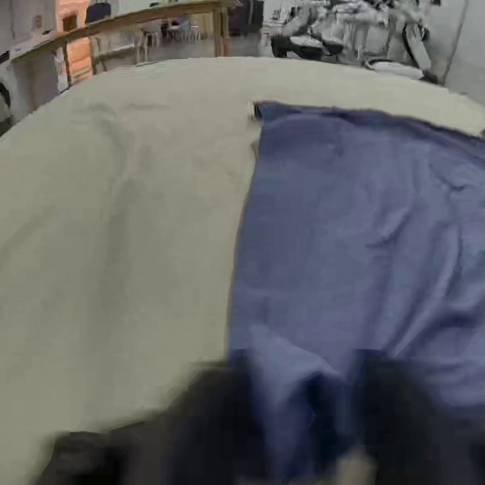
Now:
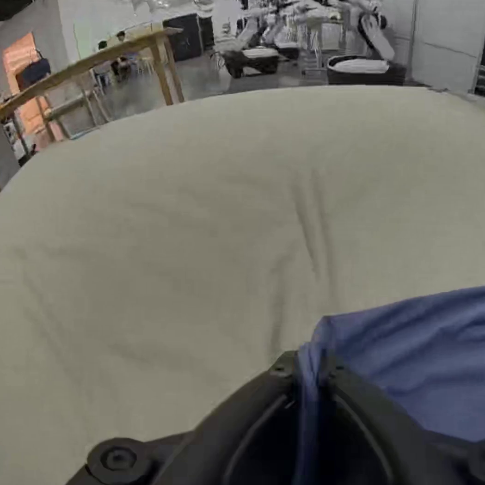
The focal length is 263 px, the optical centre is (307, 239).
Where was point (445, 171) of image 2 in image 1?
[443, 122]
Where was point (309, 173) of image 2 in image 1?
[342, 98]
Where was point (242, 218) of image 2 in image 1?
[293, 105]
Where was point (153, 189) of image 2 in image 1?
[225, 88]
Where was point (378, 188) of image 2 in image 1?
[389, 114]
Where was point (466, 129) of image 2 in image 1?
[471, 113]
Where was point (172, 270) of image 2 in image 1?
[242, 115]
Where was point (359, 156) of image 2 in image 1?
[379, 100]
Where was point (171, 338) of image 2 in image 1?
[239, 136]
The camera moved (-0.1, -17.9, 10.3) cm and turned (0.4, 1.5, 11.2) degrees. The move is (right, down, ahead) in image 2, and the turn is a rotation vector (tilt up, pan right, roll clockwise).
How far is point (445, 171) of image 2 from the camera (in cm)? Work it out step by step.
Same point in image 1: (443, 122)
Lens distortion: too large to triangulate
Estimated depth: about 36.5 cm
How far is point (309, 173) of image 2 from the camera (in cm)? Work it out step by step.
Same point in image 1: (342, 98)
Lens distortion: too large to triangulate
Estimated depth: about 35.0 cm
